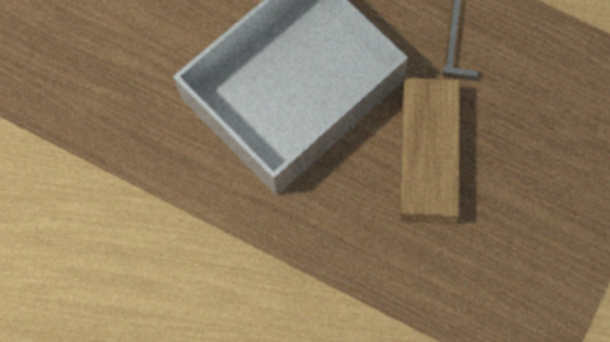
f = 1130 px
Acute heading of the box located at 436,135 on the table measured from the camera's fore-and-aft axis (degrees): 8
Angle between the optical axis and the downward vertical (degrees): 18
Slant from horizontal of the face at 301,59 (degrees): 0
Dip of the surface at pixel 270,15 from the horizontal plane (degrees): 89
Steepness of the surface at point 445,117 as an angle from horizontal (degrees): 0
